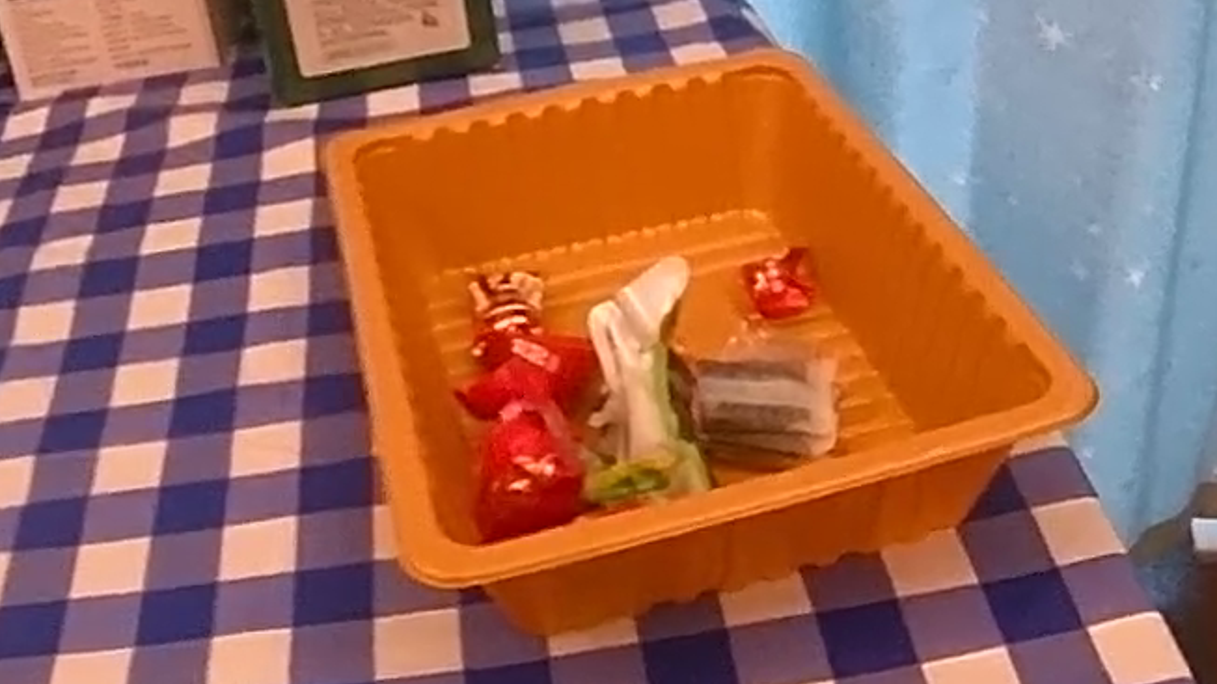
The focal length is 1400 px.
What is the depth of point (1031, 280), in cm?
110.3
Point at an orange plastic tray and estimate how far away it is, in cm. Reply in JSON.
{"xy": [727, 163], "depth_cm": 59.7}
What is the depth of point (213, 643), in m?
0.45
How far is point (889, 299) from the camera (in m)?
0.50
